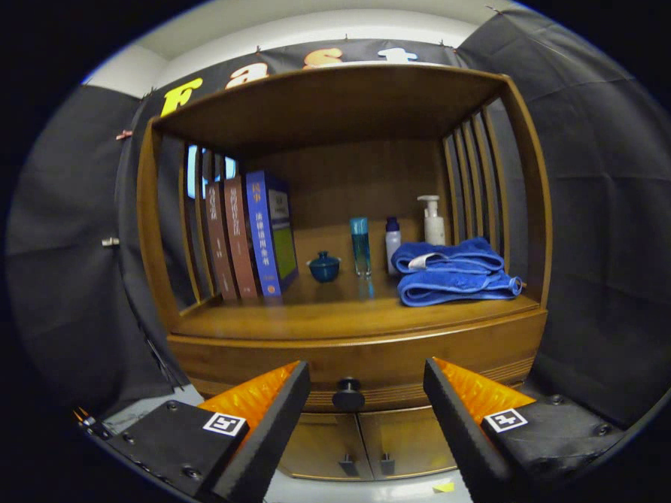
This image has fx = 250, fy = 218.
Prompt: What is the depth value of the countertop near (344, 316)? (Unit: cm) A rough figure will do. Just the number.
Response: 33

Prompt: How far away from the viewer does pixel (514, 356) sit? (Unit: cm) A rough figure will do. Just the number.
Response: 24

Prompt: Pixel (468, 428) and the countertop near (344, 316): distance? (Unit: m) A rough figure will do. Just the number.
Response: 0.28

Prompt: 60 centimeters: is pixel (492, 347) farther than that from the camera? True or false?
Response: false

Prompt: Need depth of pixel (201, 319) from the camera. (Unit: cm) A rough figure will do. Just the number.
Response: 35

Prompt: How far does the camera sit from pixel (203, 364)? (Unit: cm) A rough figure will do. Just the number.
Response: 29

